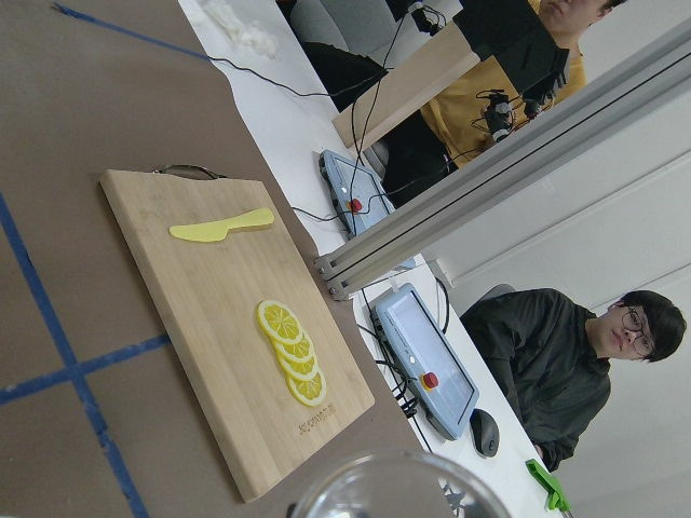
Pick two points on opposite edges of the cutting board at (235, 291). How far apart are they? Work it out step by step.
Real size ≈ 32.4 cm
Endpoints: (183, 178), (311, 455)
Apparent size = √((311 - 183)² + (455 - 178)²) = 305 px
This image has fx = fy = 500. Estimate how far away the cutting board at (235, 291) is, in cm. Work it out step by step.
Depth = focal length × real size / apparent size = 500 × 32.4 / 305 = 53.1 cm
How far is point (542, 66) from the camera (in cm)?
111.2
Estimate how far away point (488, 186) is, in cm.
58.1
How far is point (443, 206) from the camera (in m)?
0.61
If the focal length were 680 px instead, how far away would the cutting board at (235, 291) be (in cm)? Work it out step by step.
Depth = focal length × real size / apparent size = 680 × 32.4 / 305 = 72.2 cm
